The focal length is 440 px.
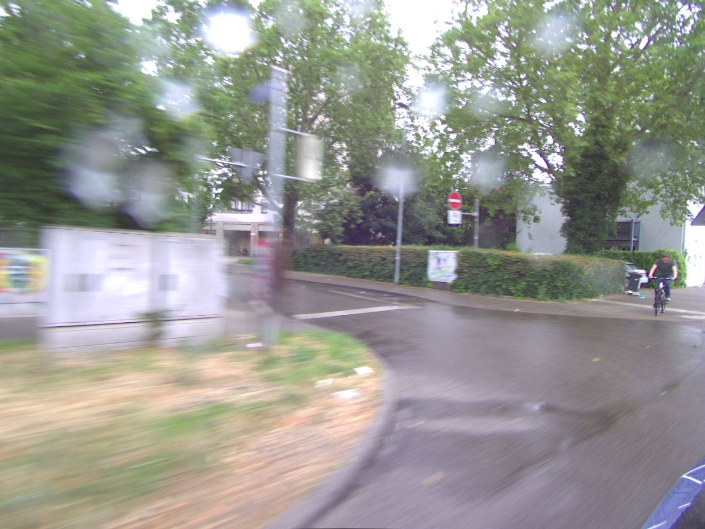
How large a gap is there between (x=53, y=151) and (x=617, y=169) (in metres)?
19.2

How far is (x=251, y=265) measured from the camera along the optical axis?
2825 centimetres

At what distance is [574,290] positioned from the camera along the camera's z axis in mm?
15143

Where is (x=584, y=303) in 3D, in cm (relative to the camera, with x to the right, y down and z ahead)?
(727, 118, 1381)

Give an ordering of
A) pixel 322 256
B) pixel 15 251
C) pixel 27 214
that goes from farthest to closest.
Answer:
pixel 322 256 > pixel 27 214 > pixel 15 251

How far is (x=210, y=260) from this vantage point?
19.6 feet

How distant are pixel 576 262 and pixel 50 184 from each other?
14.8m

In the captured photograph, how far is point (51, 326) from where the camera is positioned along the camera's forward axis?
4762 millimetres

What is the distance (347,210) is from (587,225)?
423 inches

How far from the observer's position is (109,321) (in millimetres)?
5183

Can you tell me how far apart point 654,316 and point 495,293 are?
4486 millimetres

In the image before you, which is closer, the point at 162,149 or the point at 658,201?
the point at 162,149

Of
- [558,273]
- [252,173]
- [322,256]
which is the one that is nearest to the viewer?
[252,173]

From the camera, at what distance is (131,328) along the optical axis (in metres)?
5.36

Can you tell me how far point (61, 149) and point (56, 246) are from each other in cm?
301

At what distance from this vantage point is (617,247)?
94.8ft

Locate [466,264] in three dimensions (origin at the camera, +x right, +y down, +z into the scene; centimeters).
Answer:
(413, -2, 1584)

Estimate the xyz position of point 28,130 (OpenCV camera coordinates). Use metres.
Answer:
(-5.09, -2.02, 6.77)

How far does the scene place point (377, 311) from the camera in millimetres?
10794

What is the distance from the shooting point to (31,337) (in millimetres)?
5021

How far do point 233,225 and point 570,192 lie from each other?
135 ft

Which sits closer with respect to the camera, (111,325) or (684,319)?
(111,325)
